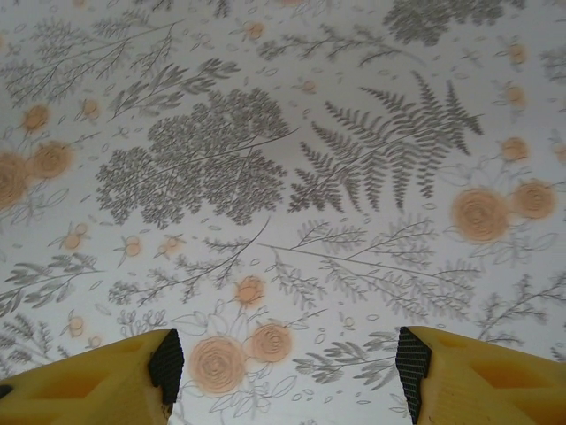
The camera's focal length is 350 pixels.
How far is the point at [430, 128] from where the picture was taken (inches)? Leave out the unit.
10.3
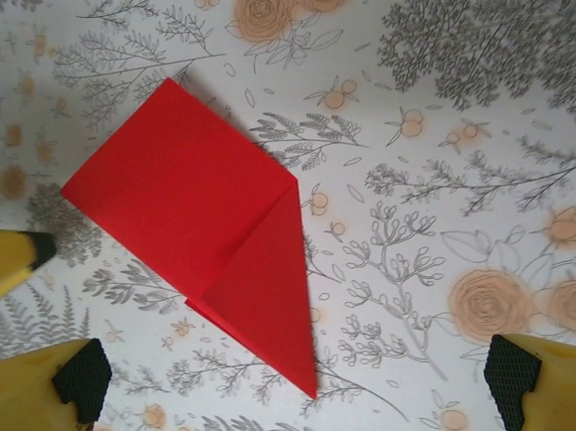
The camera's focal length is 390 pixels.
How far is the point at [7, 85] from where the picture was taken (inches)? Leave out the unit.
12.9
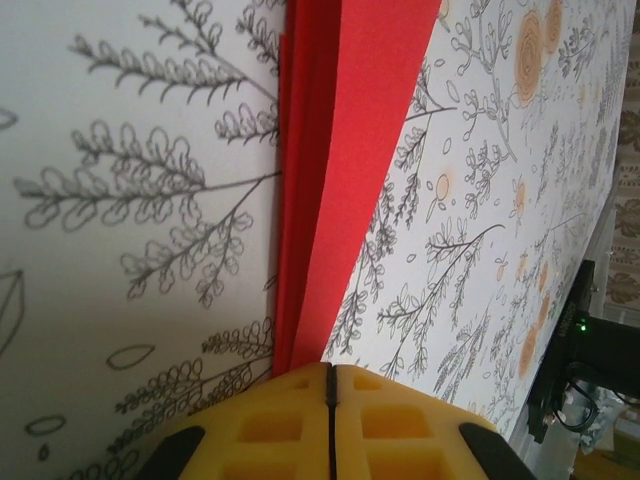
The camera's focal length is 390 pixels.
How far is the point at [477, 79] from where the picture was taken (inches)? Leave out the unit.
5.5
